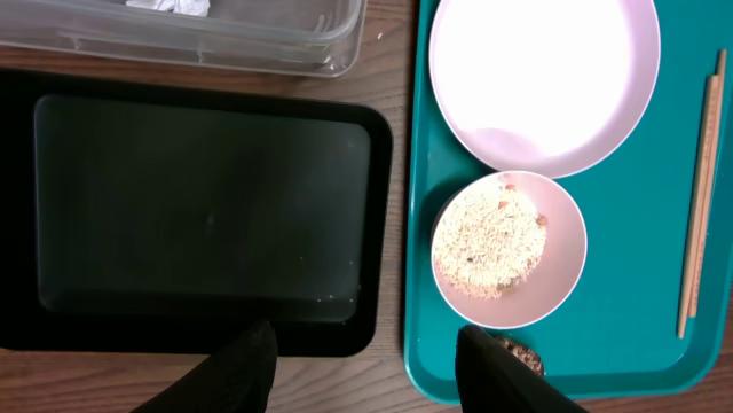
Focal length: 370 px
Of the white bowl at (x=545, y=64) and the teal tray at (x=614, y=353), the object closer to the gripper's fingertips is the white bowl.
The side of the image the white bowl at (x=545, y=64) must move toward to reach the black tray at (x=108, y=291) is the left.
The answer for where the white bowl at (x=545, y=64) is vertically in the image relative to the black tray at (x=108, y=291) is up.
